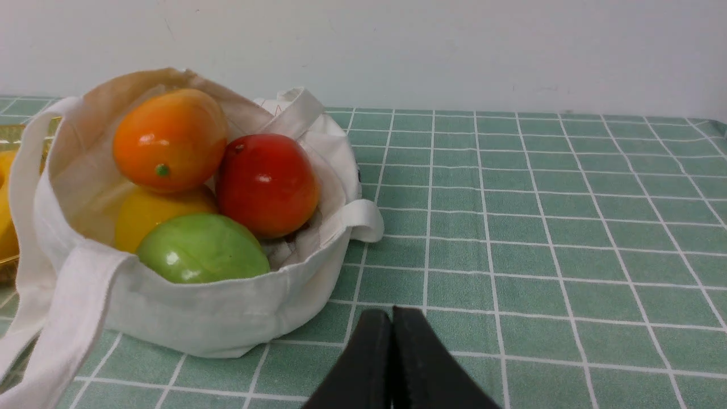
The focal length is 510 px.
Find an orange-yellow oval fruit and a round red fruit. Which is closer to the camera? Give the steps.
Orange-yellow oval fruit: at (170, 140), depth ≈ 29.4 cm
Round red fruit: at (267, 184), depth ≈ 35.1 cm
Compare the depths: 29.4 < 35.1
Closer to the camera: orange-yellow oval fruit
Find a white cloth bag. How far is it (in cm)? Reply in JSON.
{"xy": [227, 309], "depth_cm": 26.0}
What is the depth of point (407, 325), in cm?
10.4
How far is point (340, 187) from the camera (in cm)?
40.2
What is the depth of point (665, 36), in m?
0.559
